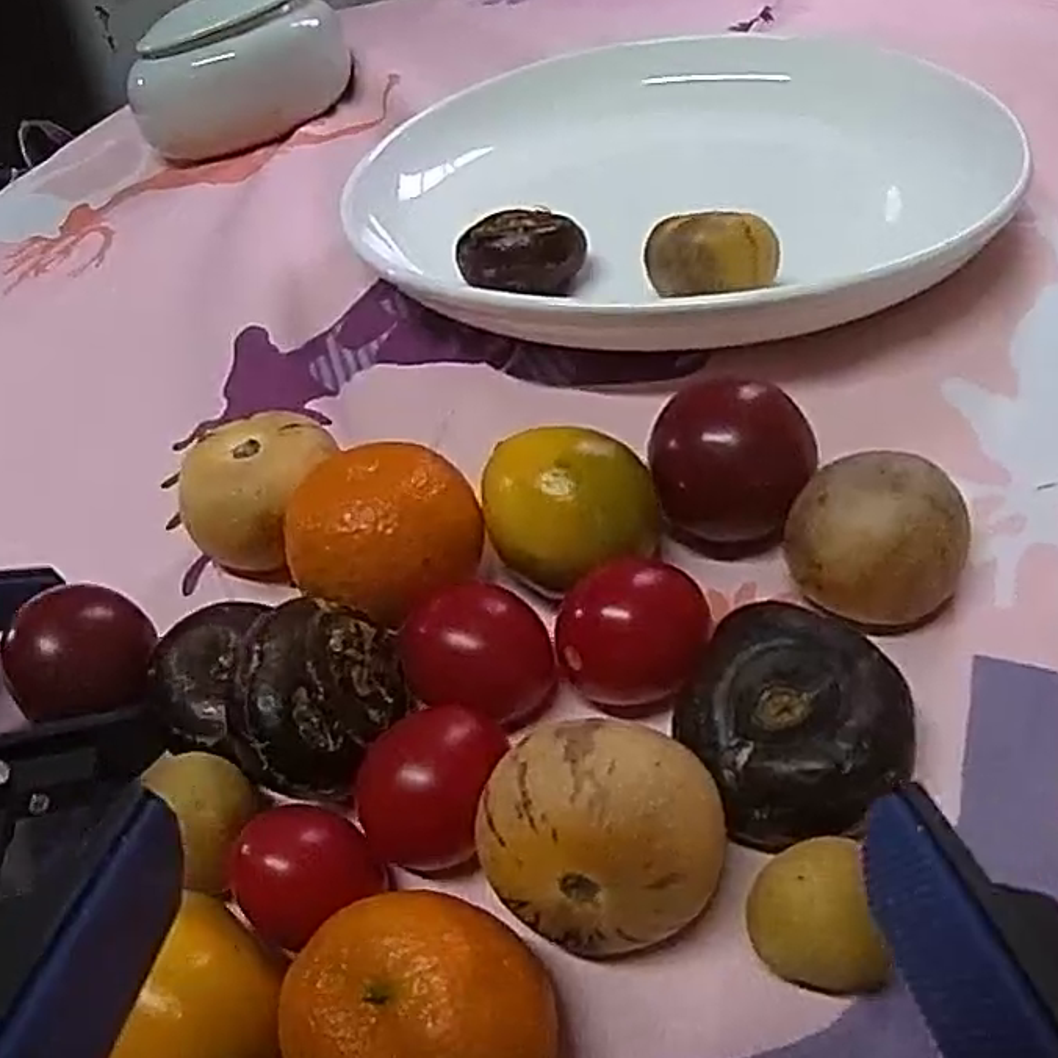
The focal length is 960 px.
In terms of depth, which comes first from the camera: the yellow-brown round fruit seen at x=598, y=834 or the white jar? The yellow-brown round fruit
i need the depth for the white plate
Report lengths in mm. 344 mm
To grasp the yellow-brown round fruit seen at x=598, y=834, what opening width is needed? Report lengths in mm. 41 mm
